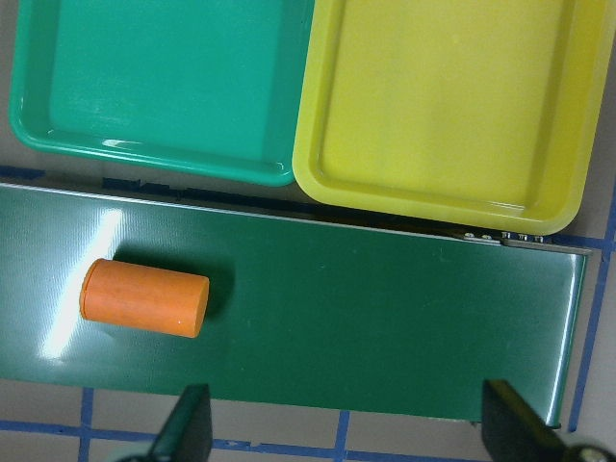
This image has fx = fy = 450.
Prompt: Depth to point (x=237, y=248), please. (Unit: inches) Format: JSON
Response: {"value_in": 13.7}

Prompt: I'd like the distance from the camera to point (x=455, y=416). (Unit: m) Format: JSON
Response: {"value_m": 0.372}

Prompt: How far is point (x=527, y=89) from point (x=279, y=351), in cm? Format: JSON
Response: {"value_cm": 32.4}

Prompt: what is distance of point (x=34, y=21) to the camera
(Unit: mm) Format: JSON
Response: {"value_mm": 363}

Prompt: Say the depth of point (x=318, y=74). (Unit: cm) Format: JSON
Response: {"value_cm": 37.4}

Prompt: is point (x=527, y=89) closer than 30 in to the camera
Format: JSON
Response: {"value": true}

